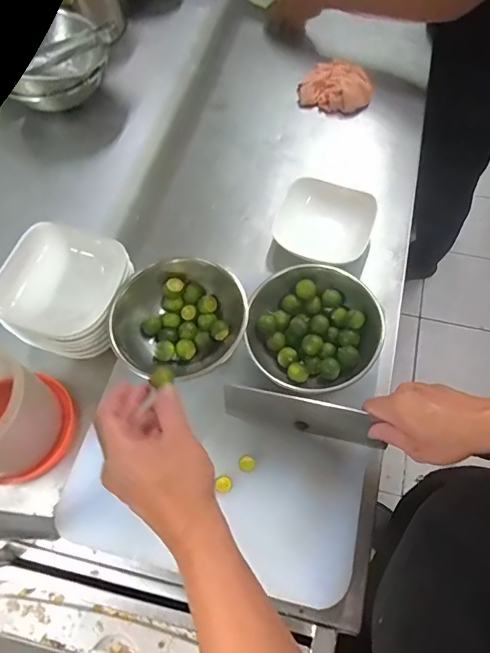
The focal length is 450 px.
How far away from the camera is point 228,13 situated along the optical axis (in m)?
0.934

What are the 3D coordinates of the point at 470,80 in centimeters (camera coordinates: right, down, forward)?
(51.7, -56.3, 97.1)

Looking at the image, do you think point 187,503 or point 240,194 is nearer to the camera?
point 187,503

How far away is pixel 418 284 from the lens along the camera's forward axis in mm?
1590

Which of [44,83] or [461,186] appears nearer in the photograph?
[44,83]

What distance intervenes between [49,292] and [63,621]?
1.518 ft

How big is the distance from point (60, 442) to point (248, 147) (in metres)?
0.585

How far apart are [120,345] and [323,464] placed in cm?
28.7

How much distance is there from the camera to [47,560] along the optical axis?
21.71 inches

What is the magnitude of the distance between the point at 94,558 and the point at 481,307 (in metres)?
1.574

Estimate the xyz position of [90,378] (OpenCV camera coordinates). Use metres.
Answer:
(-0.235, 0.079, 0.719)

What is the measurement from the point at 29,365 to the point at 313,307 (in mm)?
410

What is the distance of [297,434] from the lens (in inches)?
22.18

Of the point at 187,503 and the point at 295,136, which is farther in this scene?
the point at 295,136

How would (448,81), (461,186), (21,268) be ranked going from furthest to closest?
1. (461,186)
2. (448,81)
3. (21,268)

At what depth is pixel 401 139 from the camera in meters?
0.817

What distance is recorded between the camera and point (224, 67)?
0.867 metres

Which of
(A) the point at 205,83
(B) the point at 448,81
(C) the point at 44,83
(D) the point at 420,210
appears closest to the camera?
(C) the point at 44,83

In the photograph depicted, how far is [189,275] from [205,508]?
13.44 inches

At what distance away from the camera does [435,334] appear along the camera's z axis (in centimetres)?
154.9

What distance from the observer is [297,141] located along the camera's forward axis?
840 millimetres

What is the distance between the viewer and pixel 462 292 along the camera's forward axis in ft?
5.440

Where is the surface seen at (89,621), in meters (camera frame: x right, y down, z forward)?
(-0.215, 0.413, 0.665)
